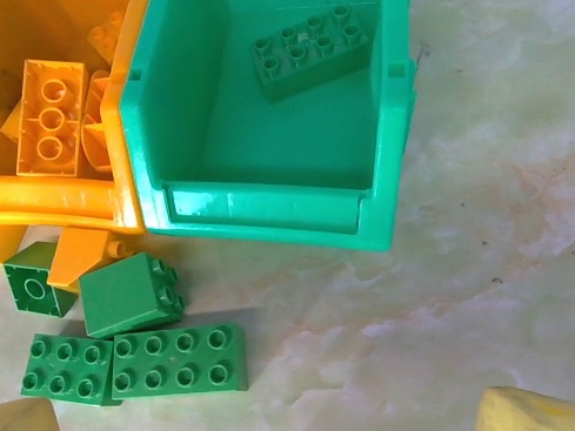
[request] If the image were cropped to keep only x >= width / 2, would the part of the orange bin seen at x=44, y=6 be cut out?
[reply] yes
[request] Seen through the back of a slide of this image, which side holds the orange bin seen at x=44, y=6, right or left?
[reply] right
